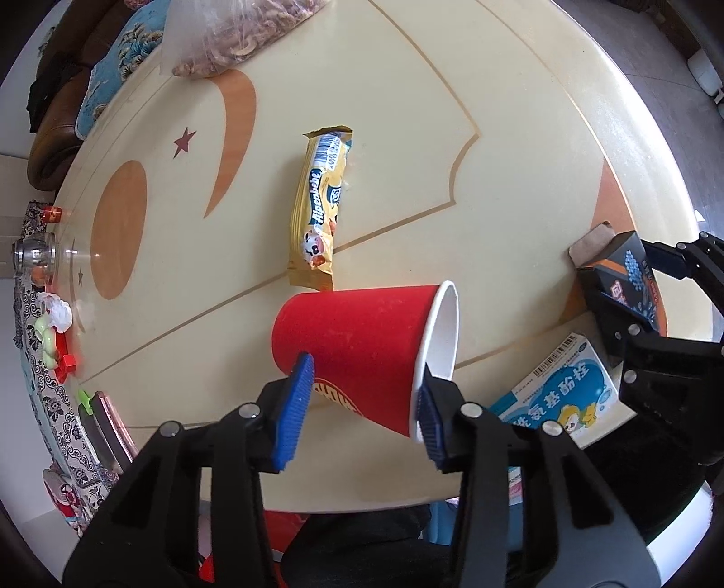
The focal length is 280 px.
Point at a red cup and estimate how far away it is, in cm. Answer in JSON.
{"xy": [357, 348], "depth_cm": 11.3}
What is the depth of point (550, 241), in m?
0.152
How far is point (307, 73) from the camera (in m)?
0.188
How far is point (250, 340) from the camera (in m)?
0.207
